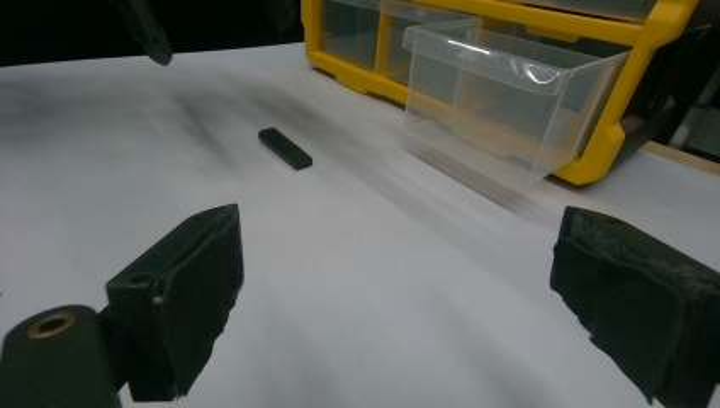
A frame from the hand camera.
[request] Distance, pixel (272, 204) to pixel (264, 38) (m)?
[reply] 0.497
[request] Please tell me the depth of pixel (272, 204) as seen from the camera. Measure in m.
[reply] 0.250
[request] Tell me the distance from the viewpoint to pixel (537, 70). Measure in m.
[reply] 0.200
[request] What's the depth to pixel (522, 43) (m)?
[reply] 0.275
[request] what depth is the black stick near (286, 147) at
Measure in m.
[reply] 0.305
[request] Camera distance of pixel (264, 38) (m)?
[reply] 0.640
